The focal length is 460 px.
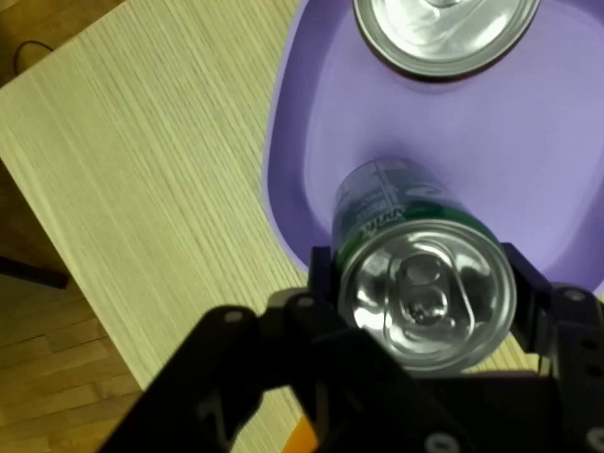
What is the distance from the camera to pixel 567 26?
0.710ft

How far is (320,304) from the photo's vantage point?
0.399 ft

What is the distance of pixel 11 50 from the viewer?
1.086 m

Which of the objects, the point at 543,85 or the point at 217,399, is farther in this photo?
the point at 543,85

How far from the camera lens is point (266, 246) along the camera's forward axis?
28.7cm

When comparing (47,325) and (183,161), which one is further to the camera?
(47,325)

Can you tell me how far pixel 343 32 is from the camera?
23.4 centimetres

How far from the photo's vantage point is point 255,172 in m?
0.277

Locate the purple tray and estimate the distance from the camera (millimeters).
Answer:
(499,150), 241 millimeters

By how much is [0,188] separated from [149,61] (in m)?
1.187

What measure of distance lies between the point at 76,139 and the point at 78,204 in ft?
0.137

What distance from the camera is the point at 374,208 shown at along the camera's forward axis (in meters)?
0.149

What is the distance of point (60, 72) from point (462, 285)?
272 millimetres

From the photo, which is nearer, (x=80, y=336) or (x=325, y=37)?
(x=325, y=37)

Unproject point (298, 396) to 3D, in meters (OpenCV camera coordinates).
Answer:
(-0.001, 0.045, 0.123)

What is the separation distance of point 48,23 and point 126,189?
96.5 cm

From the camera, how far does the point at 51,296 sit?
128.8 cm

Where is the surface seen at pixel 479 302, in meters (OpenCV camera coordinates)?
(0.053, 0.023, 0.134)
